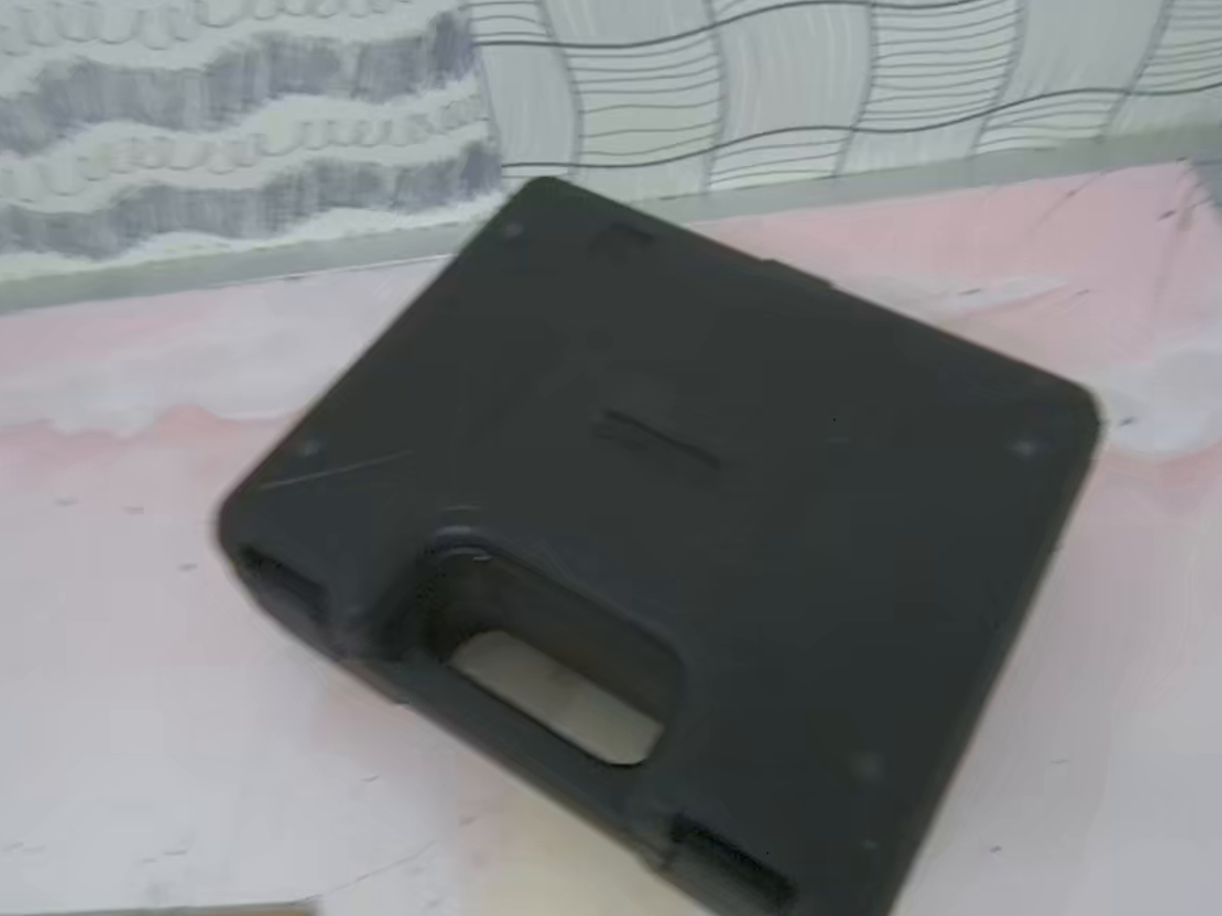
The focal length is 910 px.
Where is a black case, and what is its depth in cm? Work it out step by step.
Pixel: (643, 455)
Edge pixels: (323, 398), (984, 697)
Size in the image = √((984 − 323)² + (697 − 398)²) = 725 px
Real size ≈ 22.4 cm
Distance from the camera = focal length × real size / size in the image = 910 × 22.4 / 725 = 28.1 cm
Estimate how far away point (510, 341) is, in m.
0.31
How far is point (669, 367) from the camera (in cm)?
30.1
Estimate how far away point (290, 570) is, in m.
0.28
